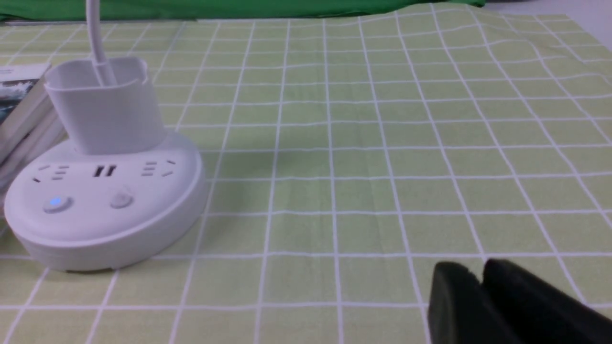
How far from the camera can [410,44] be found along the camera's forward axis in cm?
55.2

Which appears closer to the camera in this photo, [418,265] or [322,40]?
[418,265]

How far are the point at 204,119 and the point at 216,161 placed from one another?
71mm

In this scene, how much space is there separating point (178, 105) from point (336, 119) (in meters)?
0.16

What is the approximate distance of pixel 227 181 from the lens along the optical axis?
35.9cm

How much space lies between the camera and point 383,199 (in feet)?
1.12

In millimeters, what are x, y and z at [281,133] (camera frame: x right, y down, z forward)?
(-32, -44, 410)

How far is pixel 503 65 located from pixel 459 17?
0.13 meters

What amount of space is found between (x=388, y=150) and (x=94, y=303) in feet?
0.84

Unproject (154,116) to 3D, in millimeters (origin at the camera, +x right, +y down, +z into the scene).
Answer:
(-122, -48, 332)

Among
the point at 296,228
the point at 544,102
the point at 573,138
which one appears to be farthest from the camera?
the point at 544,102

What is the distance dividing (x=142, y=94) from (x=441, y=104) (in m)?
0.29

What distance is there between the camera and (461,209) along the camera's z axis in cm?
33.3

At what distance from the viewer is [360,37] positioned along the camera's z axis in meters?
0.57

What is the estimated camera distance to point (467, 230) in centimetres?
31.7

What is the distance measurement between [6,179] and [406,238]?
32.0cm

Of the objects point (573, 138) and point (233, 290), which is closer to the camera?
point (233, 290)

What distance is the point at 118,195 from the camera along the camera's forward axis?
297mm

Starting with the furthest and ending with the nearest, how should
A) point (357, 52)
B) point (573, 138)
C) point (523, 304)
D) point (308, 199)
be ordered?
point (357, 52) → point (573, 138) → point (308, 199) → point (523, 304)

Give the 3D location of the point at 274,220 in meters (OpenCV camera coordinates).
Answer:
(-0.031, 0.031, 0.325)

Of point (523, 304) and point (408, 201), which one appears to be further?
point (408, 201)

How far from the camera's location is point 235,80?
48.8cm

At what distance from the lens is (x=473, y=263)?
29.3 cm
